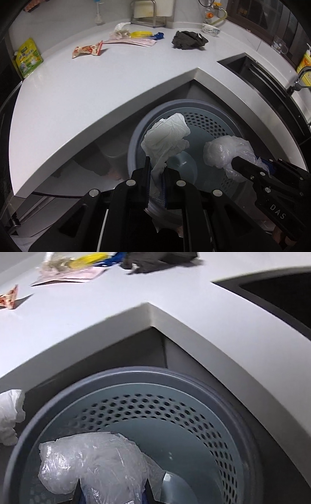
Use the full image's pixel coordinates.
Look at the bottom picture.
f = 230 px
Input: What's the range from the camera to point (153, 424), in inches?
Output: About 12.8 inches
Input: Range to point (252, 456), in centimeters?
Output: About 17.9 centimeters
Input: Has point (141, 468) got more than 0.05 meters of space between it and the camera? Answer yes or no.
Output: Yes
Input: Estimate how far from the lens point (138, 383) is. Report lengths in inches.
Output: About 10.7 inches
